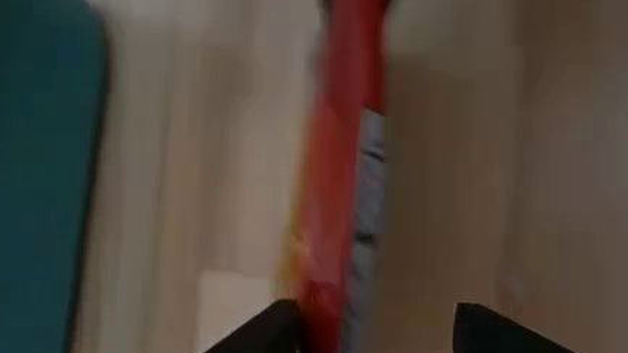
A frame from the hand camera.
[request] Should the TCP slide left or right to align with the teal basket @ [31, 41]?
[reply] Looks like left.
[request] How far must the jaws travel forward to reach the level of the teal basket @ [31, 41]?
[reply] That'd be 0.123 m.
